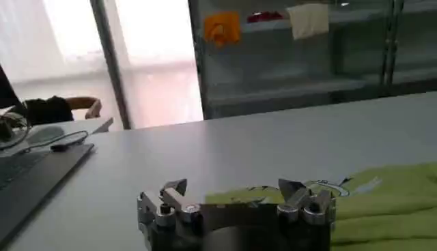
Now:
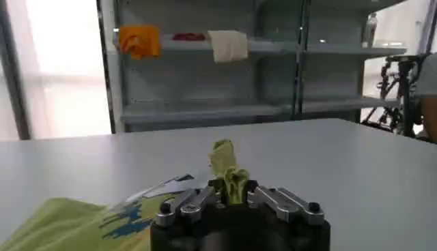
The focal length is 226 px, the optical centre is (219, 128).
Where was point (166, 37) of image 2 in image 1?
[241, 19]
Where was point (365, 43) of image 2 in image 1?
out of view
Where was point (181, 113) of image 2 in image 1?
[262, 94]
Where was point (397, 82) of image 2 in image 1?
out of view
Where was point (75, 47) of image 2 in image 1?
[158, 40]
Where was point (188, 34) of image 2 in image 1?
[264, 14]
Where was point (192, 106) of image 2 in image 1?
[269, 85]
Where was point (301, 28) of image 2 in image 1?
out of view
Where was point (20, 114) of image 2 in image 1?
[121, 103]
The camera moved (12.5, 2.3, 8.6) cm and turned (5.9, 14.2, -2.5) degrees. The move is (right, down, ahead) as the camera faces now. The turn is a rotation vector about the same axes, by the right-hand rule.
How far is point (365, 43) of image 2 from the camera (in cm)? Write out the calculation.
Same point in image 1: out of view, so can't triangulate
Depth by eye ≈ 149.9 cm
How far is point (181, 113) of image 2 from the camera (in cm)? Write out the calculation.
Same point in image 1: (262, 94)
Lens distortion: small
Without the rotation = (262, 94) rotated by (-5.9, -14.2, 2.5) degrees = (206, 119)
Parallax in x = 206 - 181 = 25 px
Pixels from centre = 206 - 219 = -13 px
Depth = (focal length × move right - pixels from centre × move ahead) / parallax = (226 × 12.5 - (-13) × 8.6) / 25 = (2825 - (-111.8)) / 25 = 2936.8 / 25 = 117.5 cm
